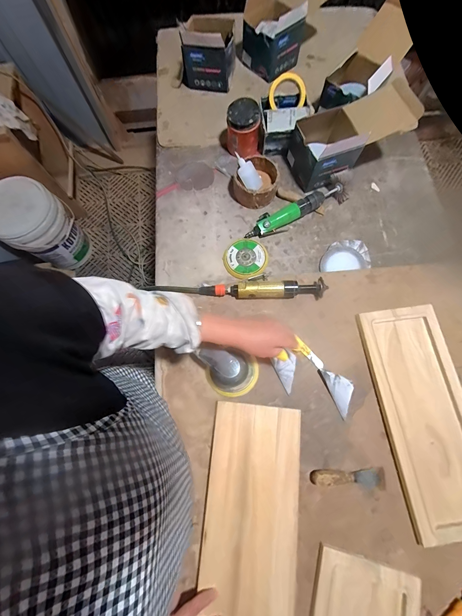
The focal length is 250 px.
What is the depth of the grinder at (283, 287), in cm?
60.0
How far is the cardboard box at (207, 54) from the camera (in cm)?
76.1
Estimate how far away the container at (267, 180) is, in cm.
67.8
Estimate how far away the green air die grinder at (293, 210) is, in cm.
65.8
